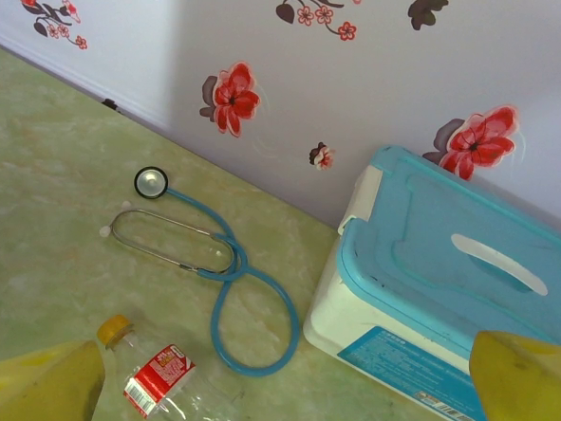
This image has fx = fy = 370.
The 3D distance between the spot at pixel (488,294) and the light-blue lid @ (447,294) comes to 53 mm.
The image puts the blue stethoscope @ (241,259) at a depth of 490 mm.
The light-blue lid @ (447,294) sits 337 mm from the camera.
